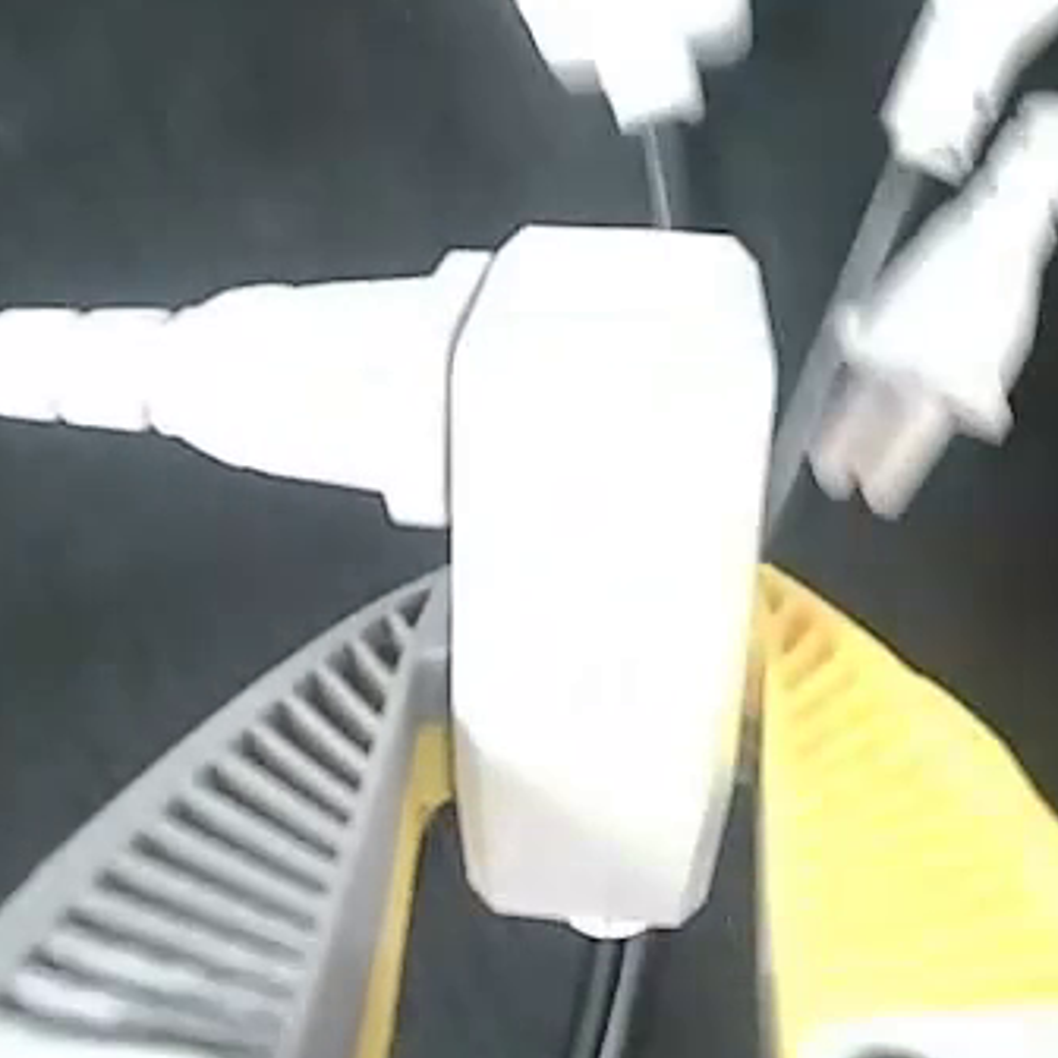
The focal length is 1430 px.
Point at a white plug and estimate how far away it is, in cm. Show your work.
Pixel: (939, 341)
Opposite edges: (884, 278), (1034, 325)
Size in pixels = sqrt((1034 - 884)^2 + (325 - 278)^2) = 157 px
True size ≈ 2.0 cm
Depth = focal length * true size / size in pixels = 1430 * 2.0 / 157 = 18.2 cm
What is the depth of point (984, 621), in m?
0.186
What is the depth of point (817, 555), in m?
0.189
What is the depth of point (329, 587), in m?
0.200
